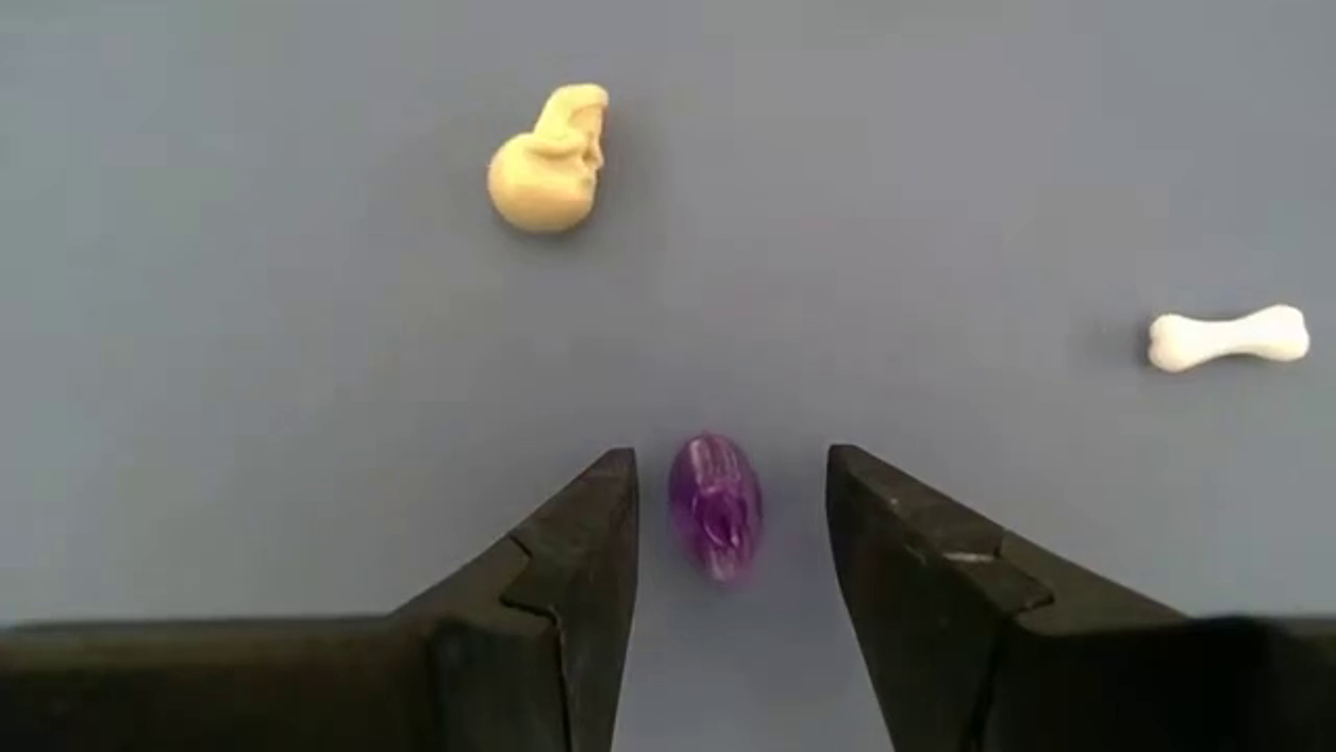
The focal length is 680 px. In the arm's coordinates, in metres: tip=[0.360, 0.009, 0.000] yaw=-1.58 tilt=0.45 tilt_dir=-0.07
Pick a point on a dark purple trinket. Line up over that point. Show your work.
Dark purple trinket: pixel (712, 504)
Where the gripper would land: (730, 488)
Gap right in the image ~ -0.004 m
Gap up in the image ~ -0.002 m
Image right, in the arm's axes = (cos(yaw), sin(yaw)) = (cos(-1.58), sin(-1.58)) = (-0.009, -1.000)
Image up, in the arm's axes = (-sin(yaw), cos(yaw)) = (1.000, -0.009)
Move = gap right * image right + gap up * image up = -0.004 * (-0.009, -1.000) + (-0.002) * (1.000, -0.009) = (-0.002, 0.004) m
Goal = tip + move = (0.360, 0.009) + (-0.002, 0.004) = (0.358, 0.013) m
Distance to move = sqrt((-0.002)**2 + 0.004**2) = 0.004 m
Lined up already (within 0.02 m)? 0.004 < 0.02, so yes
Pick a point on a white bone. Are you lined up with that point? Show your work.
White bone: pixel (1226, 337)
Where the gripper would land: (730, 488)
Gap right in the image ~ 0.083 m
Gap up in the image ~ 0.025 m
Image right, in the arm's axes = (cos(yaw), sin(yaw)) = (cos(-1.58), sin(-1.58)) = (-0.009, -1.000)
Image up, in the arm's axes = (-sin(yaw), cos(yaw)) = (1.000, -0.009)
Move = gap right * image right + gap up * image up = 0.083 * (-0.009, -1.000) + 0.025 * (1.000, -0.009) = (0.024, -0.083) m
Goal = tip + move = (0.360, 0.009) + (0.024, -0.083) = (0.384, -0.074) m
Distance to move = sqrt(0.024**2 + (-0.083)**2) = 0.086 m
Lined up (within 0.02 m)? 0.086 >= 0.02, so no
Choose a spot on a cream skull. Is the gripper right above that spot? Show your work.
Cream skull: pixel (547, 161)
Where the gripper would land: (730, 488)
Gap right in the image ~ -0.028 m
Gap up in the image ~ 0.049 m
Image right, in the arm's axes = (cos(yaw), sin(yaw)) = (cos(-1.58), sin(-1.58)) = (-0.009, -1.000)
Image up, in the arm's axes = (-sin(yaw), cos(yaw)) = (1.000, -0.009)
Move = gap right * image right + gap up * image up = -0.028 * (-0.009, -1.000) + 0.049 * (1.000, -0.009) = (0.049, 0.028) m
Goal = tip + move = (0.360, 0.009) + (0.049, 0.028) = (0.409, 0.037) m
Distance to move = sqrt(0.049**2 + 0.028**2) = 0.056 m
Lined up (within 0.02 m)? 0.056 >= 0.02, so no
